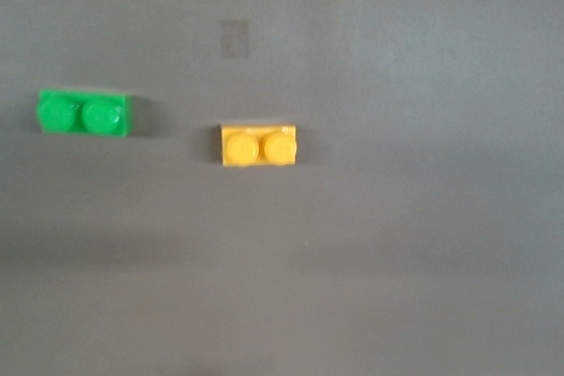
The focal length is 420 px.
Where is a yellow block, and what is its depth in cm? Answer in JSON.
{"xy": [248, 146], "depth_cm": 33.6}
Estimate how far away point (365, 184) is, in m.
0.413
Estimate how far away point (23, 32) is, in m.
0.328
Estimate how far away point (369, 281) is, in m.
0.453
